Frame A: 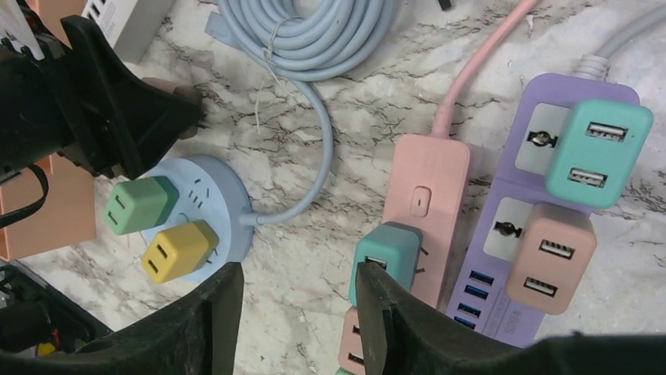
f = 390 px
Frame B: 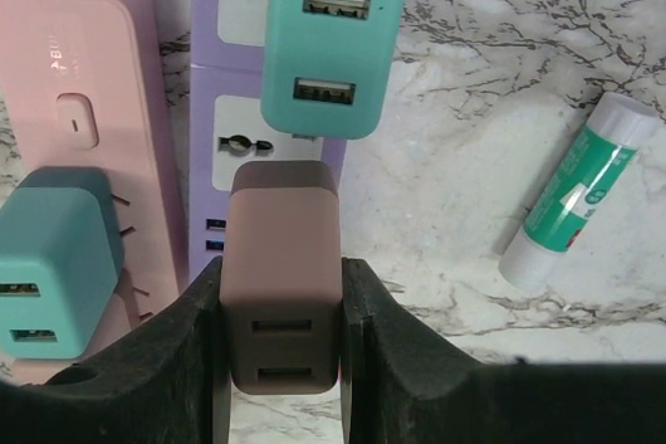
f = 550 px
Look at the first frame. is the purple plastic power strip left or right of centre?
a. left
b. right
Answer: b
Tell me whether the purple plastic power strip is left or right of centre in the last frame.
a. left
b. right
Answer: a
